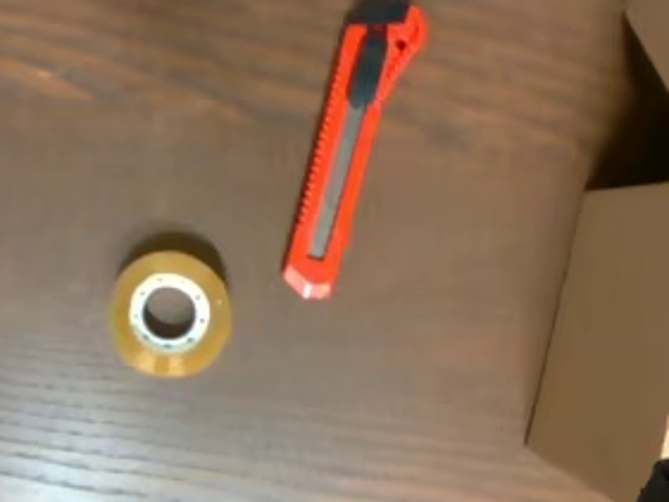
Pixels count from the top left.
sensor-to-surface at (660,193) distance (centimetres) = 34.1
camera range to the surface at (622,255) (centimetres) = 35.7
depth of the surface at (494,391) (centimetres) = 39.6
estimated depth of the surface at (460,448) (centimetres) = 39.3
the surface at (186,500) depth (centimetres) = 36.3
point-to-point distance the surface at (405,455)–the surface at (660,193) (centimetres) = 16.9
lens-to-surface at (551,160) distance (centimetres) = 40.0
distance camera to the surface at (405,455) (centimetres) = 38.6
